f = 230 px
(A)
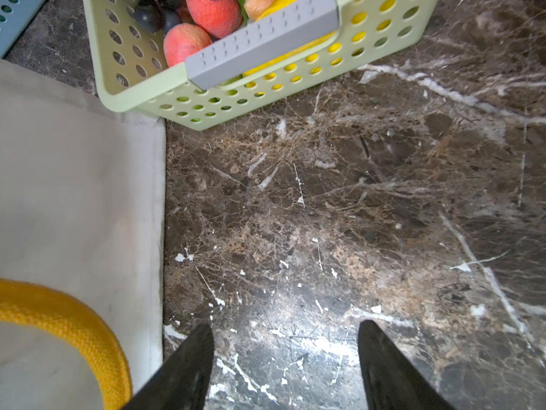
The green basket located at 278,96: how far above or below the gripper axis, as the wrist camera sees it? Up by 76 millimetres
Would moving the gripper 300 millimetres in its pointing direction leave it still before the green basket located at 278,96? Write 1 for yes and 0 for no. 0
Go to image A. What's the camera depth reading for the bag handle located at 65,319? 122 millimetres
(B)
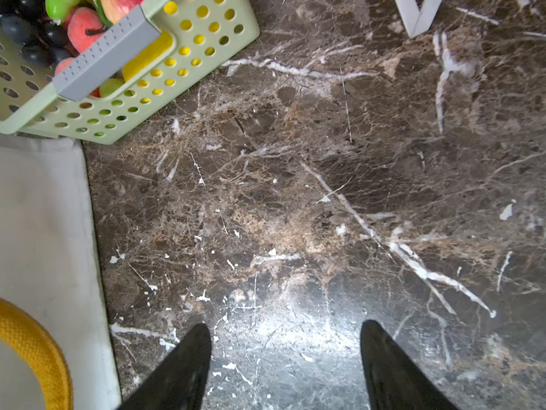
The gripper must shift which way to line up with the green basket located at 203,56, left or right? Left
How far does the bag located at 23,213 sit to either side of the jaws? Left by 245 millimetres
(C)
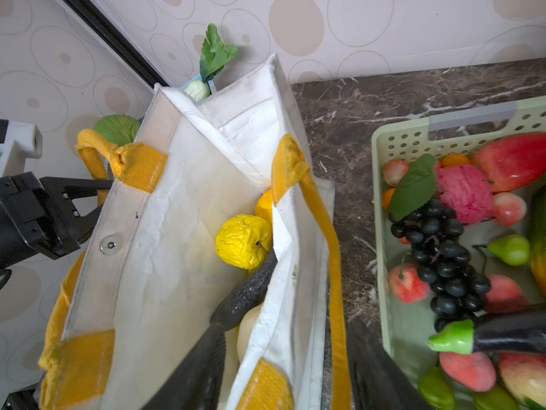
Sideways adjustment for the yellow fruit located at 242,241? Left by 49 millimetres
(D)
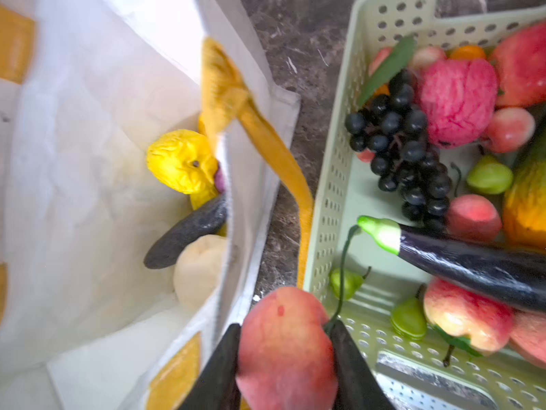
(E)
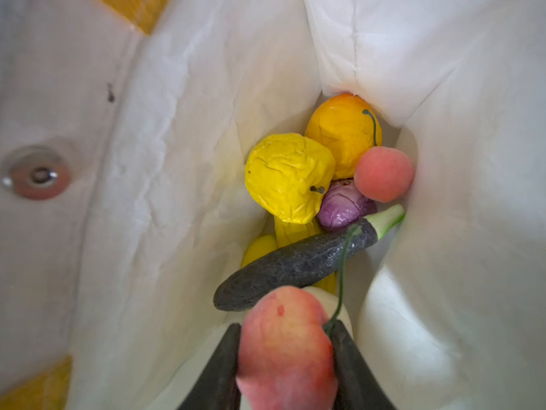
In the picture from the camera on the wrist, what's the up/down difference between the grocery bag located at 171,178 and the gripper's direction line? Up by 47 millimetres
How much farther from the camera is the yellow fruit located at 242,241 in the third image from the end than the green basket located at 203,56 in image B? 79 millimetres
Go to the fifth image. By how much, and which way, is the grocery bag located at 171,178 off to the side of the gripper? Left by 55 millimetres
